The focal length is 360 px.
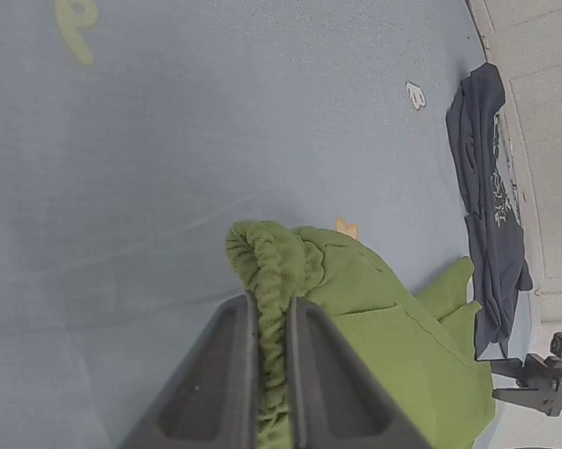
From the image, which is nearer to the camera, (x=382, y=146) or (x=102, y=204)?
(x=102, y=204)

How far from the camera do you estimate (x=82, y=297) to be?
0.140m

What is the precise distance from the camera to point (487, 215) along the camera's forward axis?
0.513 m

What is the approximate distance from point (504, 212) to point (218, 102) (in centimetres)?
66.2

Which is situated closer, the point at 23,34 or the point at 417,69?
the point at 23,34

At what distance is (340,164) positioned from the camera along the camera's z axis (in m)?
0.273

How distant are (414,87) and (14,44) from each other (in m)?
0.408

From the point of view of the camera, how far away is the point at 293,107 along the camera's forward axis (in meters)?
0.237

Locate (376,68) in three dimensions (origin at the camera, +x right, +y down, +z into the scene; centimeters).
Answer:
(9.9, -15.3, 33.2)

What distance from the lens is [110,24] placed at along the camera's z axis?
0.469 ft

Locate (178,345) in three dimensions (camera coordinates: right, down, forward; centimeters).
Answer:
(-4.8, 5.9, 17.2)

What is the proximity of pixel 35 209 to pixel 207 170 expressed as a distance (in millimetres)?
87

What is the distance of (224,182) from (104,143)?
0.068 meters

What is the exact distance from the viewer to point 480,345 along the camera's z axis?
489 millimetres

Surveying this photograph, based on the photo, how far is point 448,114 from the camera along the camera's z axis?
0.474 metres

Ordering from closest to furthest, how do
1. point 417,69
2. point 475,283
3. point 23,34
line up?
1. point 23,34
2. point 417,69
3. point 475,283

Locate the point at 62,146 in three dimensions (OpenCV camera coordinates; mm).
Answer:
(-91, -28, 132)

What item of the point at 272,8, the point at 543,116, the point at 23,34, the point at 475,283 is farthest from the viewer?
the point at 543,116

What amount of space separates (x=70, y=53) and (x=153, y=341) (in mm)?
135

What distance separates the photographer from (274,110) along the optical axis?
22.3 cm

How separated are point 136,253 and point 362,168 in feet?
0.656

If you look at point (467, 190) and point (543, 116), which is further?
point (543, 116)

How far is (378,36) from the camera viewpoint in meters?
0.345
